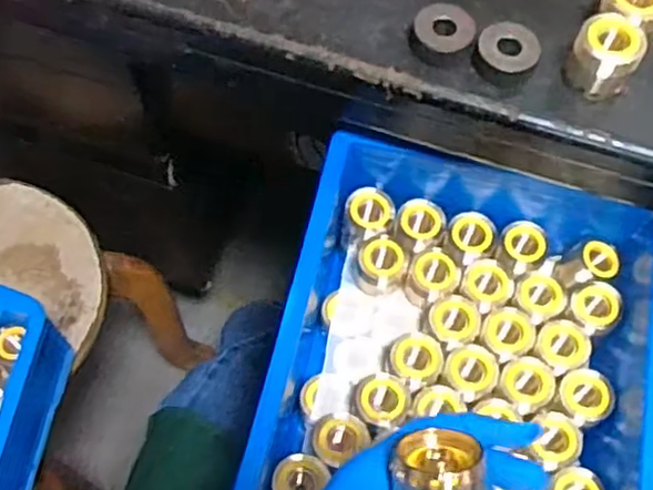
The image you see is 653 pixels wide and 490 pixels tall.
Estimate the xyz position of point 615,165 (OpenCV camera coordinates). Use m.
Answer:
(0.207, -0.053, 0.523)

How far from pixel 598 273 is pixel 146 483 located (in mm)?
410

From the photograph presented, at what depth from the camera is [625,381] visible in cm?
52.5

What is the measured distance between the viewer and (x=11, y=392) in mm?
606

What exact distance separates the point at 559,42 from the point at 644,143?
8.8 centimetres

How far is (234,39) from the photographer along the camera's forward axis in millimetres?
500

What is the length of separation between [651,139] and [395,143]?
0.604 feet

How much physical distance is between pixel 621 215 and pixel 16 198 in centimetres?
62.3

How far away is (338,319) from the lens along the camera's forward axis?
0.576 meters

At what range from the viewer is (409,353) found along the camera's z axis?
527 millimetres

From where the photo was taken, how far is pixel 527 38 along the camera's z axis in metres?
0.486

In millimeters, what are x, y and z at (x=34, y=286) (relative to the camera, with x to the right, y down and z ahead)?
(-311, 49, 770)

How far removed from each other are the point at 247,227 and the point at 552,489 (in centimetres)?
73.0

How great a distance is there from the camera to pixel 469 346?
1.778 ft

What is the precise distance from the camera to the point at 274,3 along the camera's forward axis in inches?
20.14

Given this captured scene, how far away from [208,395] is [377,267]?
200mm

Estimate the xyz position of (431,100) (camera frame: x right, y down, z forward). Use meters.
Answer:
(0.069, -0.092, 0.488)

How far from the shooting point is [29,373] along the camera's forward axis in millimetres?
624
